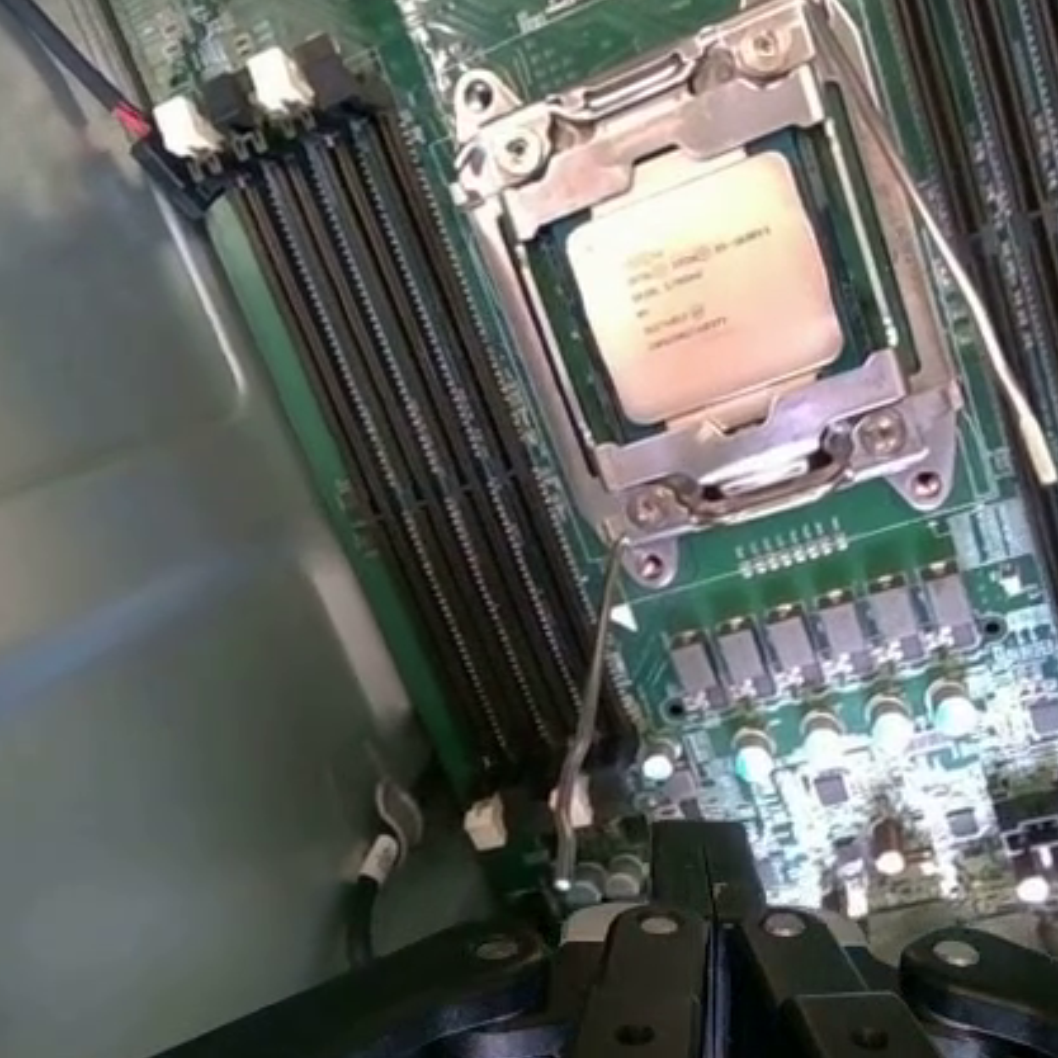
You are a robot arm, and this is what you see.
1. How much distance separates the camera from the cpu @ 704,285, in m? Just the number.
0.18
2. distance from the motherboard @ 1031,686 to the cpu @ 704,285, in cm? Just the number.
10
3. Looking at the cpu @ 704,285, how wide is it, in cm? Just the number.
4
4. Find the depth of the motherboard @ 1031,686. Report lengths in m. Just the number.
0.20
